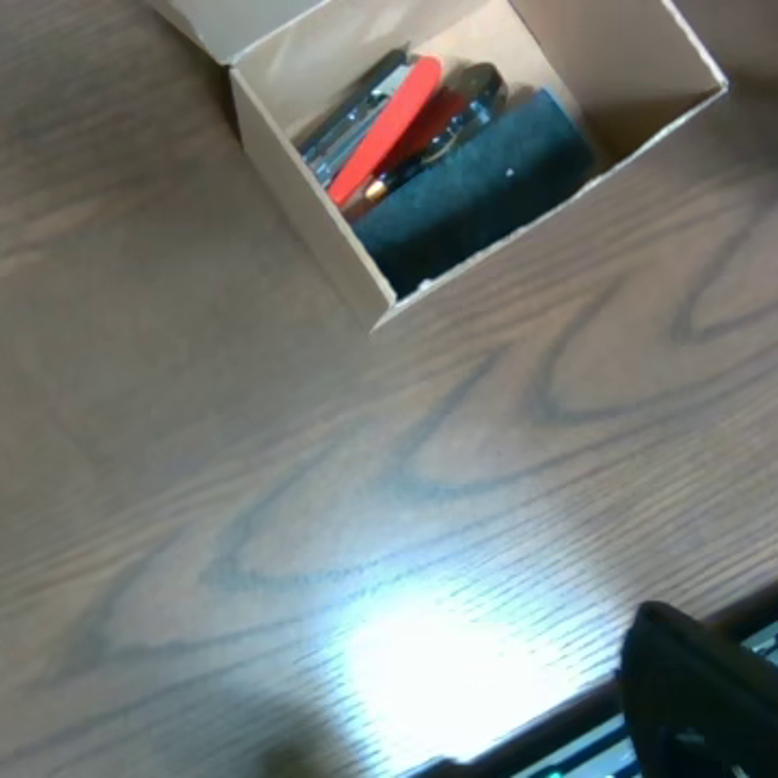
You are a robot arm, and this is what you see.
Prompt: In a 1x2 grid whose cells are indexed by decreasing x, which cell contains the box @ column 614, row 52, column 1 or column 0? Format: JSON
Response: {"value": "column 0"}

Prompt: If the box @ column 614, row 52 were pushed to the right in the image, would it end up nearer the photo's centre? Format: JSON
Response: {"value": "no"}

